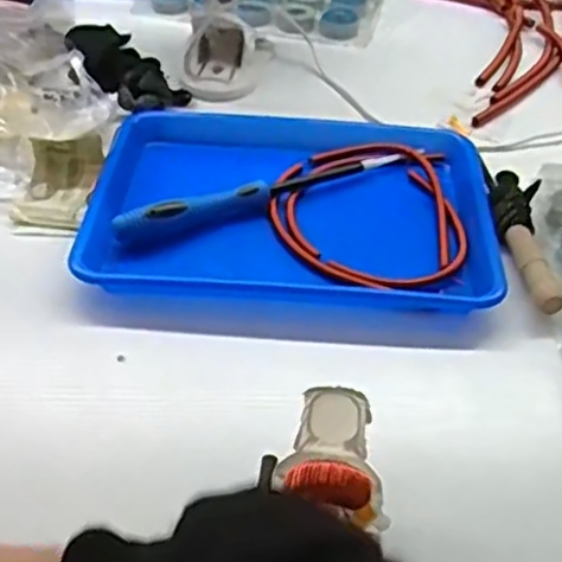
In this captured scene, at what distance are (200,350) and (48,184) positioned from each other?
262 millimetres

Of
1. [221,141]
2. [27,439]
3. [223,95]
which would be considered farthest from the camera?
[223,95]

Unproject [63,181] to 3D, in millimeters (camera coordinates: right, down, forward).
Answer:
(-198, -89, 697)

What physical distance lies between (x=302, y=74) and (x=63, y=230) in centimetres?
36.5

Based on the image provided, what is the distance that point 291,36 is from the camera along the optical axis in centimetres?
93.0

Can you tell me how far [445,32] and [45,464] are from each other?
0.721 metres

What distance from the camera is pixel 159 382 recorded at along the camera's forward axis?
536 mm

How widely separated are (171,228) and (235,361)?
5.90 inches

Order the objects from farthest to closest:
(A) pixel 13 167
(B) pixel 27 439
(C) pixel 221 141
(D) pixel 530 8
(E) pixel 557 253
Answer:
(D) pixel 530 8 > (C) pixel 221 141 > (A) pixel 13 167 > (E) pixel 557 253 > (B) pixel 27 439

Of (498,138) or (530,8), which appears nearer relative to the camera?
(498,138)

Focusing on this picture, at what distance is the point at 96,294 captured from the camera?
0.578m

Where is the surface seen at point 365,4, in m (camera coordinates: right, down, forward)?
(0.110, -0.357, 1.017)

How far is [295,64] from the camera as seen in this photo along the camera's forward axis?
0.876 m

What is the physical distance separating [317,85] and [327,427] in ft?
1.779

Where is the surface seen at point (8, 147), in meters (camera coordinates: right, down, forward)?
(-0.242, -0.117, 0.683)

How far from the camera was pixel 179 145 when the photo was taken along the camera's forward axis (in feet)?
2.427

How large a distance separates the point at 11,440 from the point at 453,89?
602 mm

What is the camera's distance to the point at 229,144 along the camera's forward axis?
2.476 ft

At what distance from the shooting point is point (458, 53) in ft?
3.009

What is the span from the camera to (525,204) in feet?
2.106

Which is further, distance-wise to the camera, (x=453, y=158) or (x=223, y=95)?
(x=223, y=95)

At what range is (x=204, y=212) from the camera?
642 millimetres

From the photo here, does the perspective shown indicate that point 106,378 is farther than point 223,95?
No
